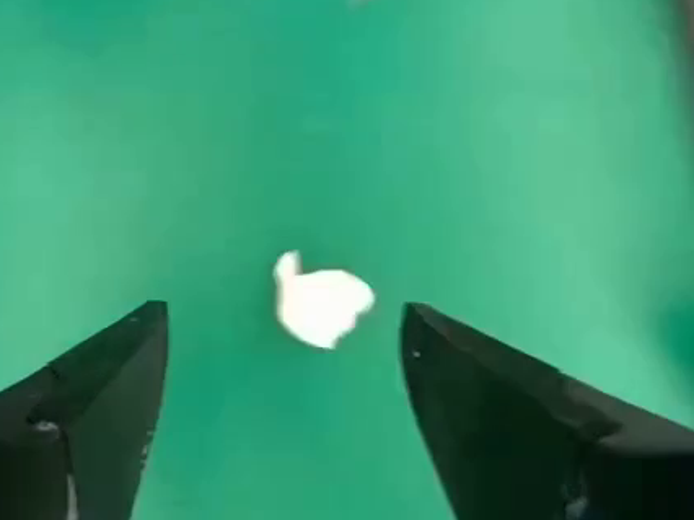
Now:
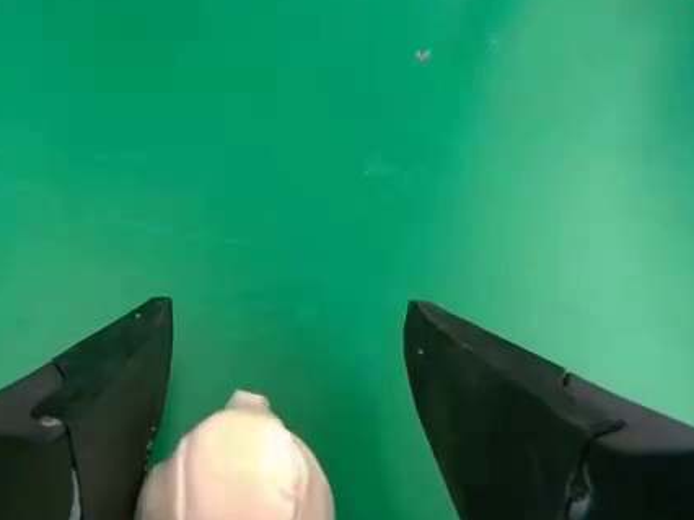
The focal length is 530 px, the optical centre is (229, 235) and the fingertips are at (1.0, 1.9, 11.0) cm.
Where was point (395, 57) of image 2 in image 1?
[332, 2]
